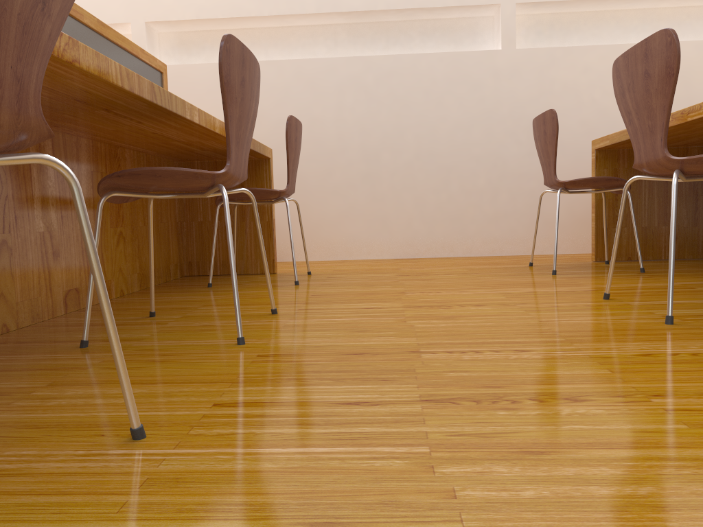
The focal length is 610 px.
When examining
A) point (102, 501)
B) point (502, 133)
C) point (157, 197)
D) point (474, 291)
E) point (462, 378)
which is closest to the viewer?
point (102, 501)

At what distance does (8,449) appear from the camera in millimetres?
763

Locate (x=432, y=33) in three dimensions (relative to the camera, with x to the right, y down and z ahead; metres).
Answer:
(0.50, -1.43, 3.78)

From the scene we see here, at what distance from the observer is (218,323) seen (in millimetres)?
1625

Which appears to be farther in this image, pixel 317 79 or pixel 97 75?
pixel 317 79

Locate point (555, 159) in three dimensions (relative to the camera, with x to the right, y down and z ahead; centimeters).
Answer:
(86, -44, 258)

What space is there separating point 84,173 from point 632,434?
1838 millimetres

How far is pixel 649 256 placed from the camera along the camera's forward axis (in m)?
3.04

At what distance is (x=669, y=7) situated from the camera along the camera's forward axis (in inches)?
145

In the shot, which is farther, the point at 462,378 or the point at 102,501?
the point at 462,378

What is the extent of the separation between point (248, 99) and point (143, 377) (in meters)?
0.74

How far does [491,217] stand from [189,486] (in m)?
3.20

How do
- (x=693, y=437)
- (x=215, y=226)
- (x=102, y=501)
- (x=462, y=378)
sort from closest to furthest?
(x=102, y=501), (x=693, y=437), (x=462, y=378), (x=215, y=226)

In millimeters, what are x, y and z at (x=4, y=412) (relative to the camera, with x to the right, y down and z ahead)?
(-521, 224, 913)

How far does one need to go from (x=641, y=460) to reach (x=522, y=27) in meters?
3.57

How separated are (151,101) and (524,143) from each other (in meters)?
2.64

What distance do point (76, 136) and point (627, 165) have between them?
248 centimetres

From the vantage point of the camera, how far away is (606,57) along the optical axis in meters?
3.52

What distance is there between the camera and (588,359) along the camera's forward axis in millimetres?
1122

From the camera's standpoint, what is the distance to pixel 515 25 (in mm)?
3539

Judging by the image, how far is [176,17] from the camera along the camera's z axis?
3643 mm

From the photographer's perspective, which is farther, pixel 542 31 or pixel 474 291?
pixel 542 31

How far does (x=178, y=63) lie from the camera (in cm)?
388
